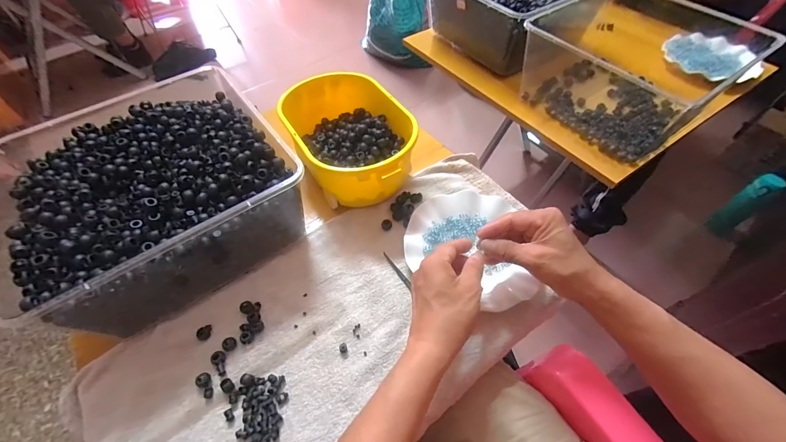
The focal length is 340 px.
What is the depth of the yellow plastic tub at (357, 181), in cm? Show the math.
Edge pixels: (312, 76), (390, 197)
Physical size ≈ 22.6 cm
Size in pixels = √((390 - 312)² + (197 - 76)²) = 144 px
Depth = focal length × physical size / size in pixels = 340 × 22.6 / 144 = 53.4 cm
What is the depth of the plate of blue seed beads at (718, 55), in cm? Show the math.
Edge pixels: (661, 51), (763, 67)
Physical size ≈ 22.2 cm
Size in pixels = √((763 - 661)² + (67 - 51)²) = 103 px
Depth = focal length × physical size / size in pixels = 340 × 22.2 / 103 = 73.3 cm
